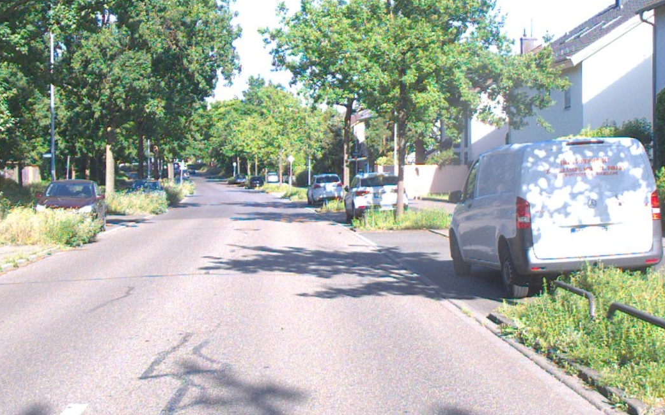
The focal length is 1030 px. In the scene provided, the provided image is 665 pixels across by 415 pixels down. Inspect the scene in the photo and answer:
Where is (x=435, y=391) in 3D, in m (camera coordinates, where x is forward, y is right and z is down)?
(7.50, 0.74, 1.27)

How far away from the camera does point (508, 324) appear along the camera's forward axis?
10.7 metres

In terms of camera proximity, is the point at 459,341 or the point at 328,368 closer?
the point at 328,368

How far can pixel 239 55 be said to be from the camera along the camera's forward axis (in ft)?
156

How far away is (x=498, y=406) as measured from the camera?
700cm

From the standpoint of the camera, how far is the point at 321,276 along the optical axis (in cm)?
1595

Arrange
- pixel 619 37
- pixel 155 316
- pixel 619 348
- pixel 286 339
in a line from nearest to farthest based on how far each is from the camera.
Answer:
pixel 619 348 → pixel 286 339 → pixel 155 316 → pixel 619 37

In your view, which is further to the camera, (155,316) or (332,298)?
(332,298)

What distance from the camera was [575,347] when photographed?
8661mm

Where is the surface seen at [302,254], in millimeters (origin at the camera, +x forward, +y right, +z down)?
(20464, -598, 879)

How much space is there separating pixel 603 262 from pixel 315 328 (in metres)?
3.87

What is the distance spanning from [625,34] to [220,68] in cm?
1821

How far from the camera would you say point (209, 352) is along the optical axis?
907 centimetres

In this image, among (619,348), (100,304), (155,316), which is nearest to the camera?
(619,348)

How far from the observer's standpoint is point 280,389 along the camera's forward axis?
296 inches

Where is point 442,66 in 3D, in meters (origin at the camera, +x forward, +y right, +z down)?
(27.72, 2.96, -3.61)

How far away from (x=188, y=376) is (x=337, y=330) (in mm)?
2625

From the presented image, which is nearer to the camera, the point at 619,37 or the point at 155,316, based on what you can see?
the point at 155,316

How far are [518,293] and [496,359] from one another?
172 inches

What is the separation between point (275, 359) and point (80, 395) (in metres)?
1.98

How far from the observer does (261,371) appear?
812 cm

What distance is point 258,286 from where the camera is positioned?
14.4 m

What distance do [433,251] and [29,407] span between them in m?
14.7
